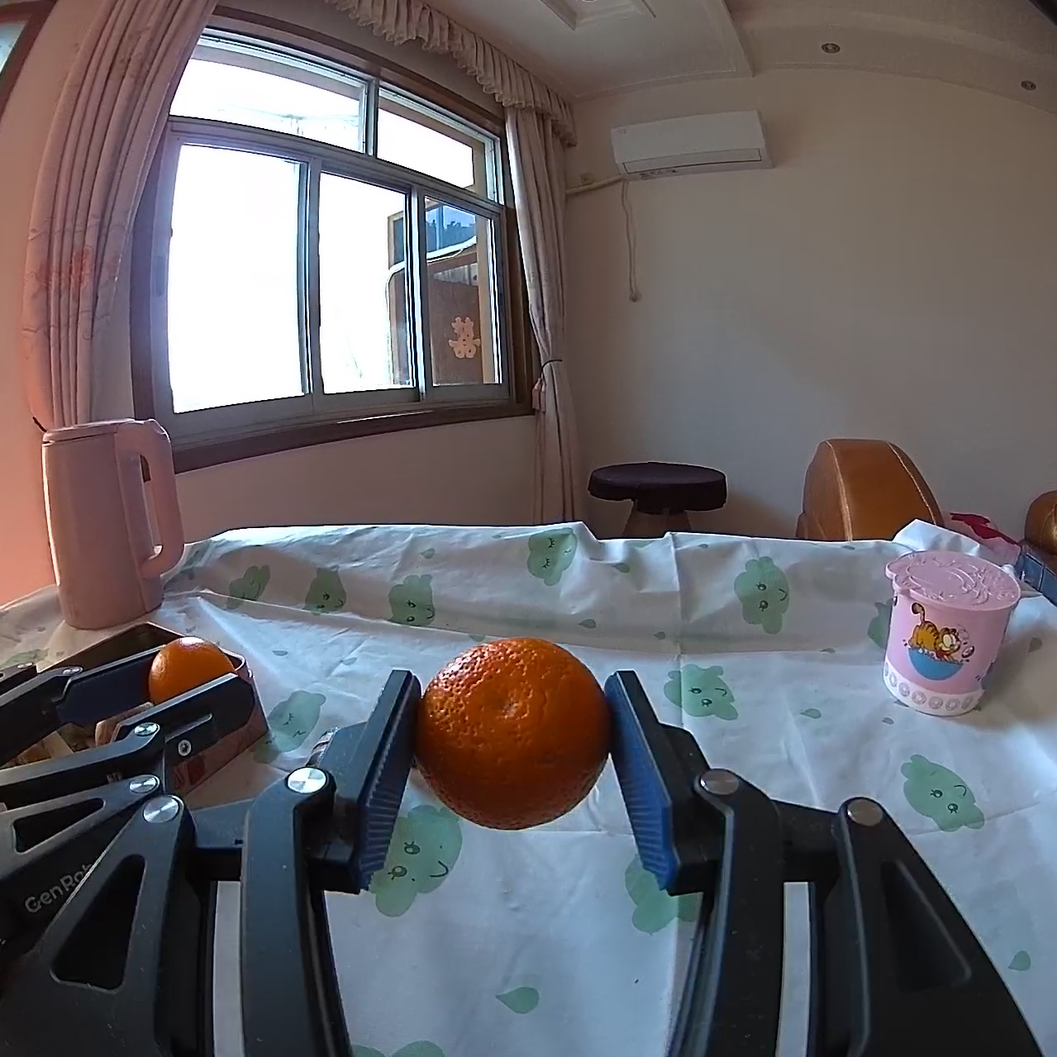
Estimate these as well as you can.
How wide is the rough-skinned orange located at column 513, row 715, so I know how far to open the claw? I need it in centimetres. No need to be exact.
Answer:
4 cm
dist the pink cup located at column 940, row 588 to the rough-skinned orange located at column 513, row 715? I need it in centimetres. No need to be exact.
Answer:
29 cm
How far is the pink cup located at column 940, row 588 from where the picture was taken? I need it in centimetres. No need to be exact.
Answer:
23 cm
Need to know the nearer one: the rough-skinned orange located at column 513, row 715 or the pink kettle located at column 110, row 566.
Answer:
the rough-skinned orange
